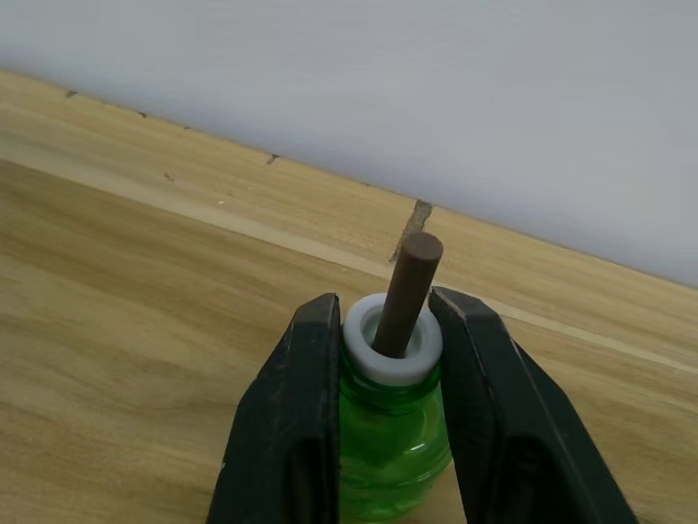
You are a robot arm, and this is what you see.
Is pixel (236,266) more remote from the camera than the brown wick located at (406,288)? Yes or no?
Yes
